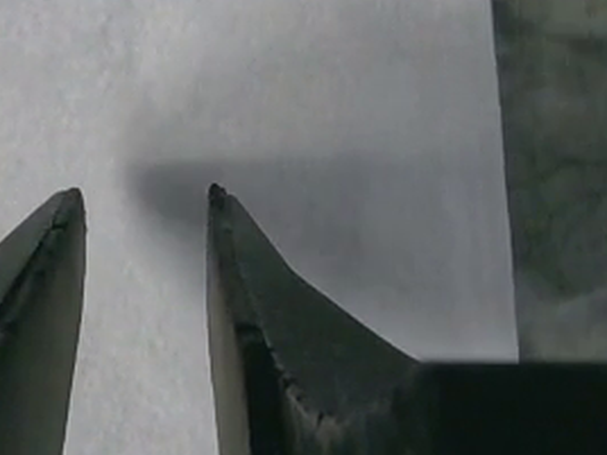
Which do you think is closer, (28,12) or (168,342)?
(28,12)

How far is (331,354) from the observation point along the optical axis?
86 mm

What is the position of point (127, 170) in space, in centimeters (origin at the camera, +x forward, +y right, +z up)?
(16.3, -3.3, 1.0)

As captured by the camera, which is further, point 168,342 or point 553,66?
point 168,342

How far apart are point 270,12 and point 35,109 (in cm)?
4.9

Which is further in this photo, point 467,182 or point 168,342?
point 168,342

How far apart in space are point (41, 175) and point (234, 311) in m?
0.083

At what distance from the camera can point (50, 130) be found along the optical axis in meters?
0.162

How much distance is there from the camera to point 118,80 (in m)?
0.156

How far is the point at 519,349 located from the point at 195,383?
6.3 cm

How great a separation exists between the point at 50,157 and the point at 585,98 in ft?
0.309

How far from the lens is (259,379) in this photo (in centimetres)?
8.0

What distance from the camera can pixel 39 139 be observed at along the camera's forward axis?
0.538 ft

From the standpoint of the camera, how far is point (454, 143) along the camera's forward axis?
0.504ft

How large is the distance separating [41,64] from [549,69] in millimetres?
87

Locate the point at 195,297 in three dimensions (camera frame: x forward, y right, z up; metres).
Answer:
(0.175, -0.021, -0.013)

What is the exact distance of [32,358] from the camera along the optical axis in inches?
4.06

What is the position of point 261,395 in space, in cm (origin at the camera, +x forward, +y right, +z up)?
(7.7, -0.4, -1.4)

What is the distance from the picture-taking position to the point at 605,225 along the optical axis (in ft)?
0.509

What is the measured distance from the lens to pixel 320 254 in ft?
0.545

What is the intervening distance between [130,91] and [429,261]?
6.1 cm
